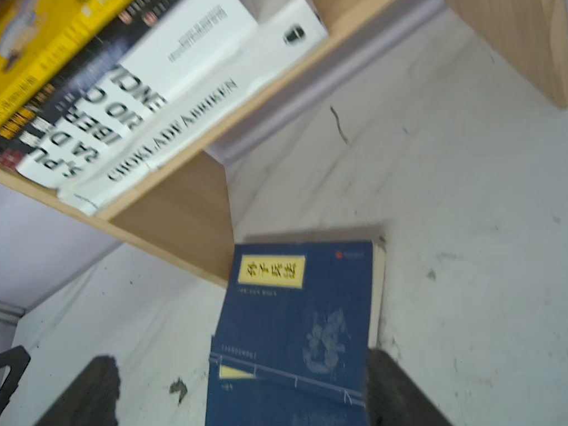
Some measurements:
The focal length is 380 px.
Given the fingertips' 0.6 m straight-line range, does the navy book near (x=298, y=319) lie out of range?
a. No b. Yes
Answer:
a
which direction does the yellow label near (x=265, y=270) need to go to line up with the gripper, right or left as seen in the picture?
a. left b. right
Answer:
a
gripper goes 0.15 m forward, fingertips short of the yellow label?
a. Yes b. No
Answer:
a
